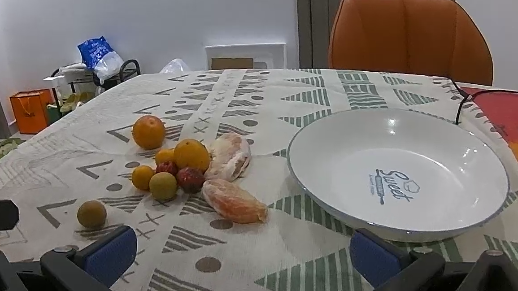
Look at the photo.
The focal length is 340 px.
After a vertical flip of this frame, where would the orange located at (x=148, y=129) appear: left or right? left
For the white plate located at (x=407, y=175) to come late in a sideways sweep across the picture, which side should the sweep start on, right or left? left
If the photo is flipped horizontally, on which side of the orange located at (x=148, y=129) would the peeled citrus segment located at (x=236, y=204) appear: left or right? left
If you slide a card upward over the picture from the bottom, which of the peeled citrus segment or the orange located at (x=148, y=129) disappears sooner? the peeled citrus segment
